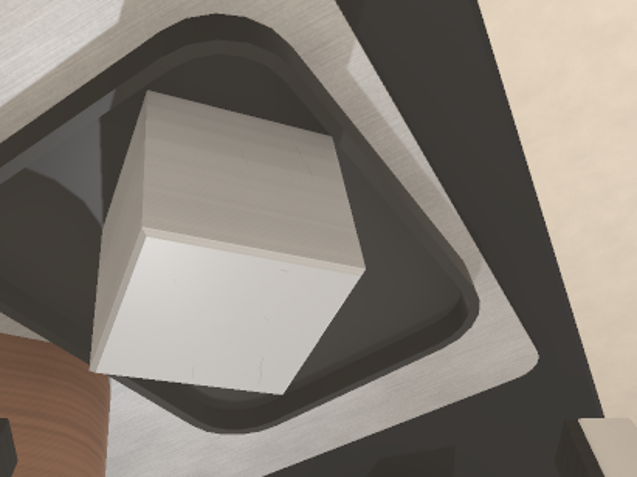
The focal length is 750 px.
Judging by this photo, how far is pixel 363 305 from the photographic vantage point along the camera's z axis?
0.22 meters

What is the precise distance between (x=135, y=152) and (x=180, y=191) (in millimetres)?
22

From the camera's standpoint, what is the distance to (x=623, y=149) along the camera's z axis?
4.754 feet

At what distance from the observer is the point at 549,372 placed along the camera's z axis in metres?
0.27

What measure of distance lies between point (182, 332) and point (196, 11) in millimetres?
64

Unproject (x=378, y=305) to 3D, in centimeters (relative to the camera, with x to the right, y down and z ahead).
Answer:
(1.8, 2.0, 22.0)

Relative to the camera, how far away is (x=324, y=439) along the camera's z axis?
0.910 ft

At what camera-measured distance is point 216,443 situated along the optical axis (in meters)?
0.27

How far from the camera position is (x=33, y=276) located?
191mm

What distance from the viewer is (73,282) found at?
0.638 ft

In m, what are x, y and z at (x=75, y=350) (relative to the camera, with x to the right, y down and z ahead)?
(-0.067, 0.031, 0.203)

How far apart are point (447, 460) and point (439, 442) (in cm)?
1.7

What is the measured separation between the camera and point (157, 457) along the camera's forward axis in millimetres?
270

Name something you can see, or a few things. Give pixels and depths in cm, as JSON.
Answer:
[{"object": "block", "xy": [222, 250], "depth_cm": 13.2}, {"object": "tray", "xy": [73, 188], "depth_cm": 17.2}]
